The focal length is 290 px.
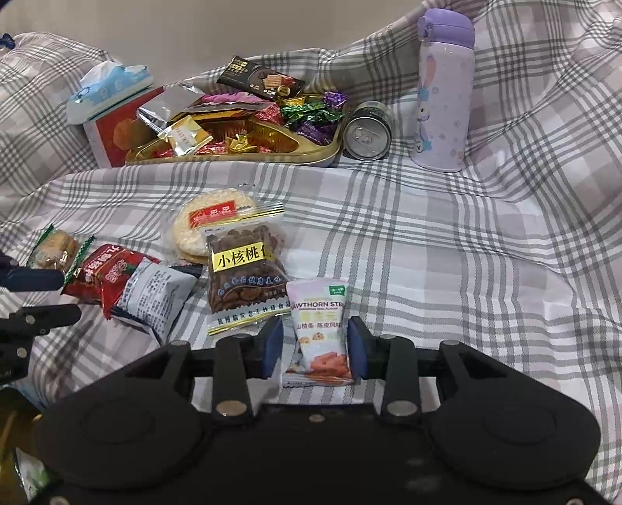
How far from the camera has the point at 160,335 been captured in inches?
6.03

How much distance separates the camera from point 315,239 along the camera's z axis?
22.1cm

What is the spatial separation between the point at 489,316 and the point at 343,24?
436mm

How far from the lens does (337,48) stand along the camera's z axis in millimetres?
371

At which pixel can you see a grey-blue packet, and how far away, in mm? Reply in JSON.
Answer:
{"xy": [156, 299], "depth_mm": 161}

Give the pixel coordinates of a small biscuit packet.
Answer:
(56, 249)

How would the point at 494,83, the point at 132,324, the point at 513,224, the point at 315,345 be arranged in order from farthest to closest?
the point at 494,83 > the point at 513,224 > the point at 132,324 > the point at 315,345

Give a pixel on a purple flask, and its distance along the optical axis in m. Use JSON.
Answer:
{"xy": [443, 93], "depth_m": 0.258}

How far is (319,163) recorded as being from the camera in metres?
0.29

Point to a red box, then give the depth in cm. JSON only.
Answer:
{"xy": [117, 136], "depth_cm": 34.3}

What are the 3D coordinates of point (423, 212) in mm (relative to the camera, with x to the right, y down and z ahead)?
(92, -38, 244)

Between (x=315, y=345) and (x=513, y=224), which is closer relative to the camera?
(x=315, y=345)

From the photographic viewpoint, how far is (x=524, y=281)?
17.6 cm

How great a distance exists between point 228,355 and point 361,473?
0.05 meters

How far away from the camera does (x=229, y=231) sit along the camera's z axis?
194 millimetres

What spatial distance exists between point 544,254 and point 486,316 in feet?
0.32

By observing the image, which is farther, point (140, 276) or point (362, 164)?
point (362, 164)

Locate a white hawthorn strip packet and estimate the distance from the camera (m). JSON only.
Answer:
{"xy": [319, 334], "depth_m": 0.150}

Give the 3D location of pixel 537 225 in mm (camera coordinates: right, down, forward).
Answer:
(202, -28, 215)

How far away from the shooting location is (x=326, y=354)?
14.3cm

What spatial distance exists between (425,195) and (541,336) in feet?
0.54

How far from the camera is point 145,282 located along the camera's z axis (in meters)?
0.17

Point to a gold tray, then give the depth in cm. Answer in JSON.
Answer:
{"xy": [311, 155], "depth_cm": 28.4}
